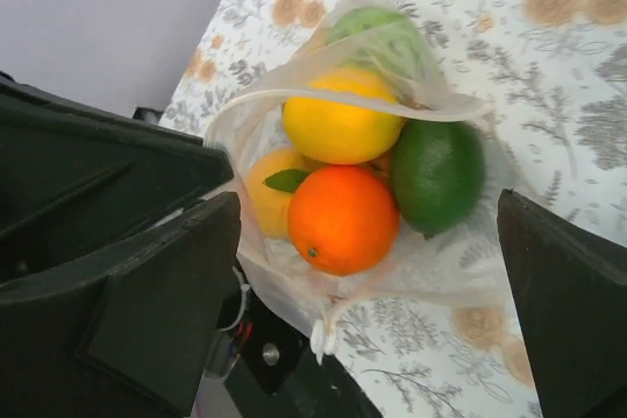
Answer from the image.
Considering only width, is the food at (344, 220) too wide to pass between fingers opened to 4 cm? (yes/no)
Yes
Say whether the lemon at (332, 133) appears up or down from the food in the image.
Up
